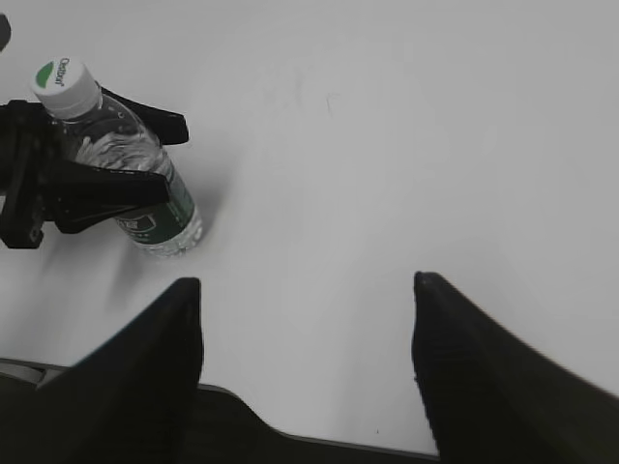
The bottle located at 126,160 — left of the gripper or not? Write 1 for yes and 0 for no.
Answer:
1
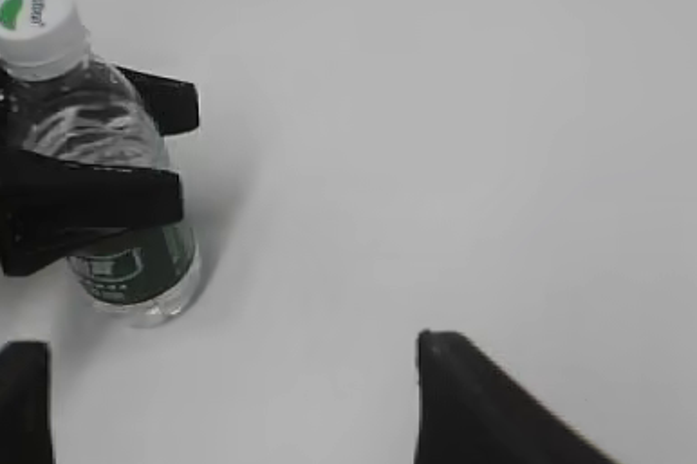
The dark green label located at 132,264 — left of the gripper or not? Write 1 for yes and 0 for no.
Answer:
1
